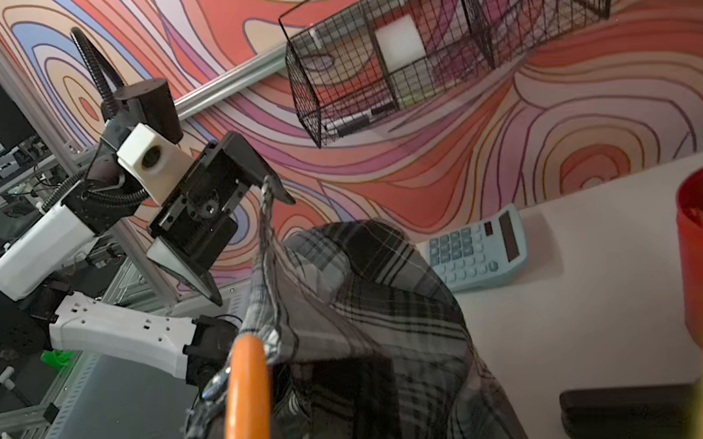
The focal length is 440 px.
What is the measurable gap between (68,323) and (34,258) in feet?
0.337

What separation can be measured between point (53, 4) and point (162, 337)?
0.542 meters

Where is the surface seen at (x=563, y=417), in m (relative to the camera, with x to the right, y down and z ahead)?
(0.200, 0.182, 0.508)

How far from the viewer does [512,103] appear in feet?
2.495

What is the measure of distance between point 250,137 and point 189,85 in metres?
0.137

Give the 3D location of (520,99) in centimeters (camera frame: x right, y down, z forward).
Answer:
(25.2, -18.0, 75.8)

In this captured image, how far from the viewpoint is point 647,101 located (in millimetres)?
767

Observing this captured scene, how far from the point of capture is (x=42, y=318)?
1.675 ft

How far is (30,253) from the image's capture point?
1.530 ft

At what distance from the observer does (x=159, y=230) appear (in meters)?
0.369

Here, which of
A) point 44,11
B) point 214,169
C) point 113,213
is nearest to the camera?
point 214,169

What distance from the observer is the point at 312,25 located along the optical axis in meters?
0.647

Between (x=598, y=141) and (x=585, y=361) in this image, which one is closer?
(x=585, y=361)

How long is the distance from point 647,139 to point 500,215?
26.3cm

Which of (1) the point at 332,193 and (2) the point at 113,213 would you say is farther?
(1) the point at 332,193

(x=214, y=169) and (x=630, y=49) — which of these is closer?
(x=214, y=169)

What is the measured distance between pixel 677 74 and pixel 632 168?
143 millimetres

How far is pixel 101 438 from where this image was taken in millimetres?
721

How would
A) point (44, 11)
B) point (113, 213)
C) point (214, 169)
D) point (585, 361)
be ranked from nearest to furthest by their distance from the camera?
point (214, 169), point (113, 213), point (585, 361), point (44, 11)

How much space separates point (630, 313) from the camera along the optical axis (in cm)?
58.9

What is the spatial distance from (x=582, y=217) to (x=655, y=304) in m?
0.167

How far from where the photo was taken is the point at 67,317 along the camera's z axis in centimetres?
53.0

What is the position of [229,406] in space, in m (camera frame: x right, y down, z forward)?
(-0.021, 0.029, 0.072)
